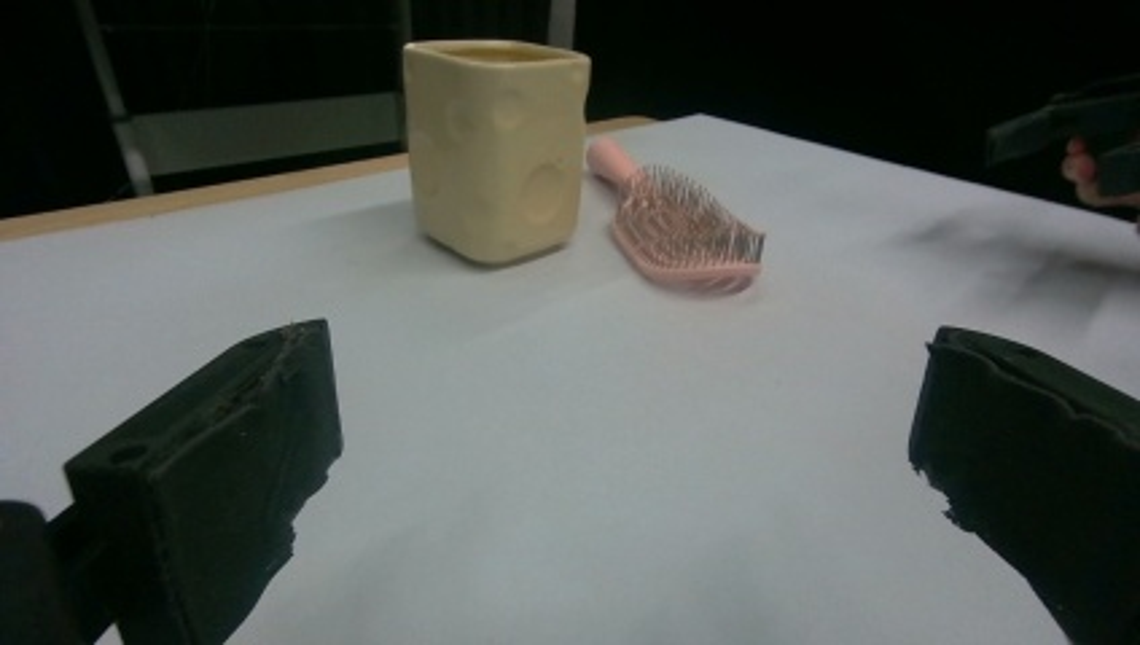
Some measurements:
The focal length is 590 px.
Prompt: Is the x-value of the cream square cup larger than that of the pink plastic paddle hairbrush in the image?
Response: no

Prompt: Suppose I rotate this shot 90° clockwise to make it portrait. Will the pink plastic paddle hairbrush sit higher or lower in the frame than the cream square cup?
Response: lower

